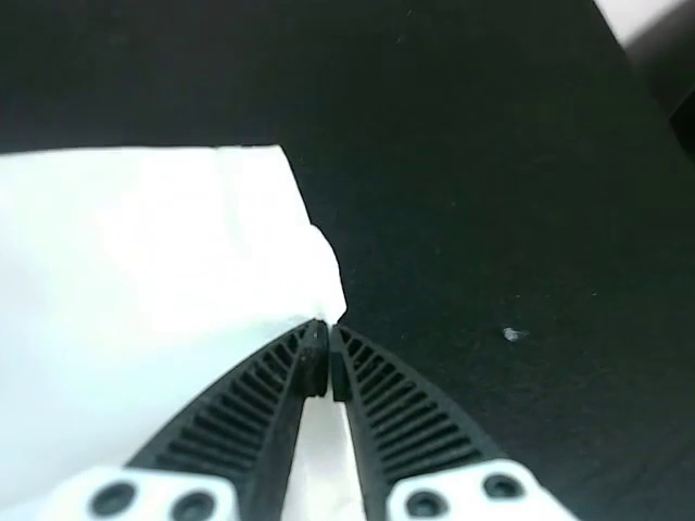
Q: What's the depth of point (x=639, y=442) in this frame? Round it. Answer in a sentence.
A: Point (x=639, y=442) lies at roughly 22 centimeters from the camera.
Q: What's the depth of point (x=429, y=93) in this frame? Round it. Answer in a sentence.
A: Point (x=429, y=93) lies at roughly 26 centimeters from the camera.
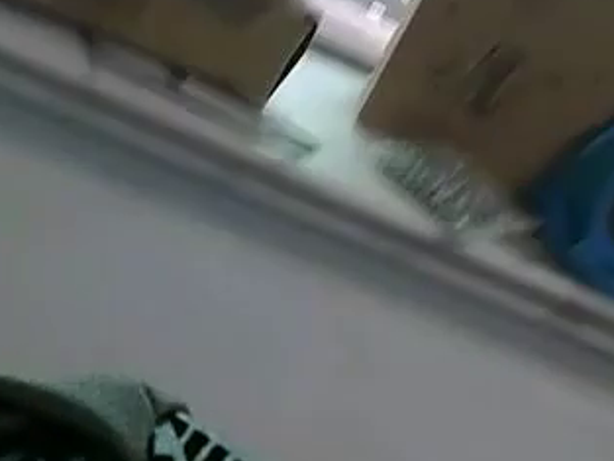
Q: What's the depth of point (x=573, y=371) in this frame? Round it. Answer in a sentence.
A: Point (x=573, y=371) lies at roughly 56 centimeters from the camera.
Q: What's the depth of point (x=271, y=216) in this frame? Round it. Answer in a sentence.
A: Point (x=271, y=216) lies at roughly 50 centimeters from the camera.
